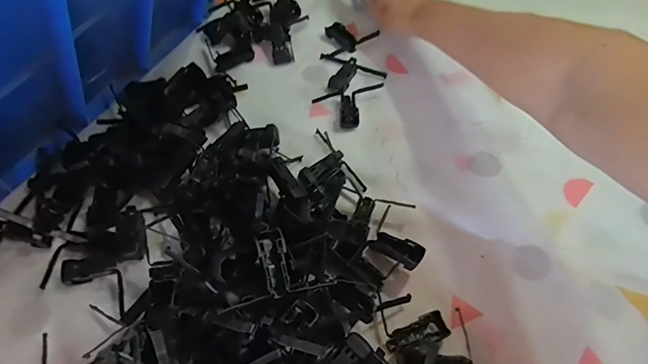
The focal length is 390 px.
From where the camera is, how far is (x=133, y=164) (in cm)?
34.8

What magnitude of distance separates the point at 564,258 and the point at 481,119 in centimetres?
16.2

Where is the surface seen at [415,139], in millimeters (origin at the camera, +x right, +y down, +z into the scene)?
(100, -46, 429)

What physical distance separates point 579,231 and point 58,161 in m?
0.480

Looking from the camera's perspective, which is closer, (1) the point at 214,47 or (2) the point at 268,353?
(2) the point at 268,353

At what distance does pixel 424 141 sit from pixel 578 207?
0.519ft

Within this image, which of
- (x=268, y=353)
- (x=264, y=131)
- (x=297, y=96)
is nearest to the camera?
(x=268, y=353)

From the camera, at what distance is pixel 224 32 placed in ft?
1.624

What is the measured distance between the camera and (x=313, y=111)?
1.445ft

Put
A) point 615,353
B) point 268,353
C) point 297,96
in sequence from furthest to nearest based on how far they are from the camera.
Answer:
point 297,96 → point 615,353 → point 268,353

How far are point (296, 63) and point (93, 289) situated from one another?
32.3cm

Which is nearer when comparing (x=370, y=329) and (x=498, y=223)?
(x=370, y=329)

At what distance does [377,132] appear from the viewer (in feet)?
1.414

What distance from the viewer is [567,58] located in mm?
275

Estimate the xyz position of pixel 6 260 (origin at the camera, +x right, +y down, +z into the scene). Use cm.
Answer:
(-27.3, 6.8, 34.0)

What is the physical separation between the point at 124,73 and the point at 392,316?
373 millimetres

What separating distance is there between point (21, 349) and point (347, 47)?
437mm

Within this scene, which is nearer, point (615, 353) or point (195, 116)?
point (615, 353)

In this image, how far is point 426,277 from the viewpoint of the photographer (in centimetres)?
34.2

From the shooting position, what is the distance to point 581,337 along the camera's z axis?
311mm

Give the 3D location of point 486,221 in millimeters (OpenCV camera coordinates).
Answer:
(151, 37, 366)

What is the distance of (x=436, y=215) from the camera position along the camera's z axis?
37.5 cm

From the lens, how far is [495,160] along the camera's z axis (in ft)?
1.298
